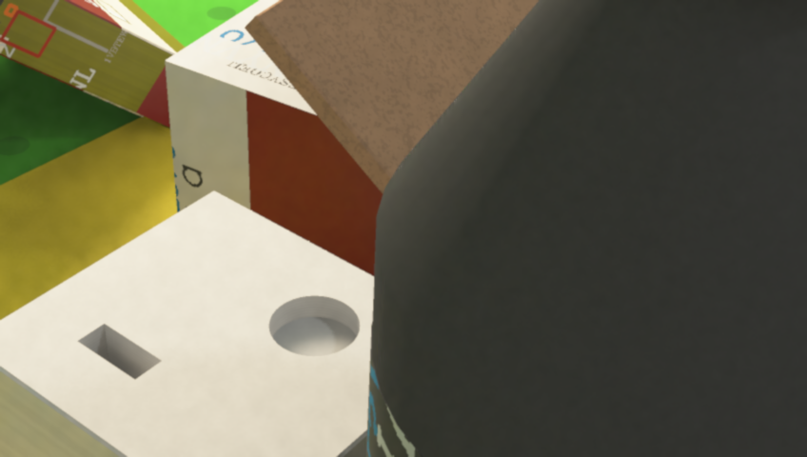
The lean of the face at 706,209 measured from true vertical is 30°.
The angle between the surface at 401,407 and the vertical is 0°.
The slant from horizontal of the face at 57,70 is 90°.
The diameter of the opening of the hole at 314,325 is 1.5 cm.
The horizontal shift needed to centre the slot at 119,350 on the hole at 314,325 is 3.2 cm.
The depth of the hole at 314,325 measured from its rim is 0.5 cm.
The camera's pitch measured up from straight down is 53°.
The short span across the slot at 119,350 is 0.6 cm.
